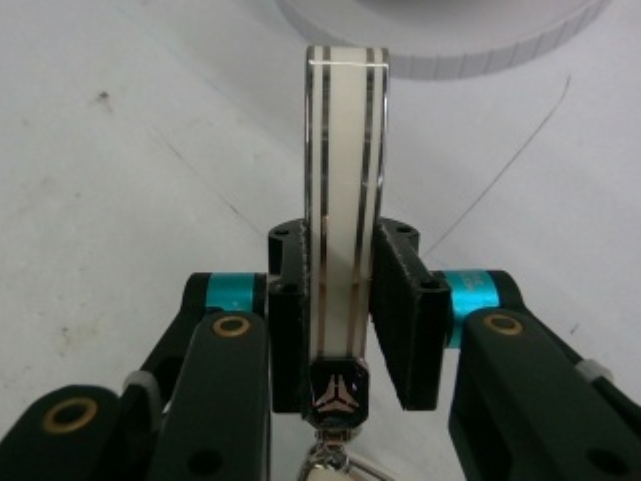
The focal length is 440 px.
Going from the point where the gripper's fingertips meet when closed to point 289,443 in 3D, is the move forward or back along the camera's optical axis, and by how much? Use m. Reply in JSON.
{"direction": "forward", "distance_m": 0.046}

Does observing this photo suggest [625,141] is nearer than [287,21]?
Yes

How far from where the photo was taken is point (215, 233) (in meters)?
0.183

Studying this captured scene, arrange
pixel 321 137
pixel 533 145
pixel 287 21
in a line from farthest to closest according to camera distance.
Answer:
pixel 287 21 → pixel 533 145 → pixel 321 137

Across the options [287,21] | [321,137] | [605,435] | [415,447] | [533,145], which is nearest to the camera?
[605,435]

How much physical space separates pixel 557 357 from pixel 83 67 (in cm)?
24.1

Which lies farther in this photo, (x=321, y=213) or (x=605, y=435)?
(x=321, y=213)

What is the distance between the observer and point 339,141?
3.45 inches

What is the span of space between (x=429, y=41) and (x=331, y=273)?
0.424 ft

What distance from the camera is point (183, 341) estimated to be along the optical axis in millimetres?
74

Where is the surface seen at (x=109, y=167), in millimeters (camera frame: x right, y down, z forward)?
(-99, -34, 198)

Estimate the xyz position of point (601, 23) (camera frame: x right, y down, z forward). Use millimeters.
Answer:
(116, -90, 185)

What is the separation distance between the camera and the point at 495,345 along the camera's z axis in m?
0.066

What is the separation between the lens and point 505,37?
174mm

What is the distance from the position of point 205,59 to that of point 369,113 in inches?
5.90

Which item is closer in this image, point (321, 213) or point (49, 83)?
point (321, 213)

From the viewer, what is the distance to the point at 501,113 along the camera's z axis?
181 millimetres

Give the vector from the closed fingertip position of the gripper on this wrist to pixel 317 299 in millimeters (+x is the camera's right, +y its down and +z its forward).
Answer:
(-3, 6, -20)

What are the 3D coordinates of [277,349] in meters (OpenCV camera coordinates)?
(-0.008, 0.019, 0.077)

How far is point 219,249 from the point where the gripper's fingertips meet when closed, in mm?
82

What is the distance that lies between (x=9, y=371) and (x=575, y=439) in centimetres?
21.1

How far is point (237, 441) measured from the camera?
4.7 cm

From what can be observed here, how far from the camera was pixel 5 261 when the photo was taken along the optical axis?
19.2cm

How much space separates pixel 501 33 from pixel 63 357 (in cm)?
22.3

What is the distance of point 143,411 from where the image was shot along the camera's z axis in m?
0.060

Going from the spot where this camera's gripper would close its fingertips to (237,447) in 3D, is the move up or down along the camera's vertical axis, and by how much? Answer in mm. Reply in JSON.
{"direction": "down", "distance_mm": 16}
